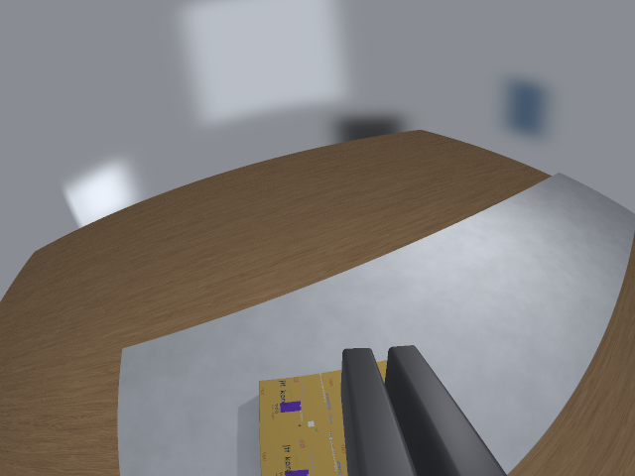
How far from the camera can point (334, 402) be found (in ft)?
1.00

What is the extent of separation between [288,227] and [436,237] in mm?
1923

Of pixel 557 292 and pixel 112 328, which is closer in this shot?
pixel 557 292

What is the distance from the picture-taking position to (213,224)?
2722 mm

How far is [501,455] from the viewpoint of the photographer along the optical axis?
0.681 feet

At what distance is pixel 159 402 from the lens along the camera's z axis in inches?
13.36

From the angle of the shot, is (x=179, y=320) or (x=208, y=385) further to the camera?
(x=179, y=320)

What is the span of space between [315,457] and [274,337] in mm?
240

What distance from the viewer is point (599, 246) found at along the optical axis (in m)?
0.48

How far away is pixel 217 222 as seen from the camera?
274.7 cm

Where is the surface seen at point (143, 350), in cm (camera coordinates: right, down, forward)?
(-36.7, 23.8, 43.3)

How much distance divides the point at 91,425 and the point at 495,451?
195.1 cm

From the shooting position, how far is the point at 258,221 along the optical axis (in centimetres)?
264.0

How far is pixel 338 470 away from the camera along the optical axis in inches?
8.85

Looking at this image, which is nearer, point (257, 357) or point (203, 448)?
point (203, 448)

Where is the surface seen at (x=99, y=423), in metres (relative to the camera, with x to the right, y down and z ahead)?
(-1.313, 1.122, 0.898)

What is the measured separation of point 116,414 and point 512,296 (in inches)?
76.07
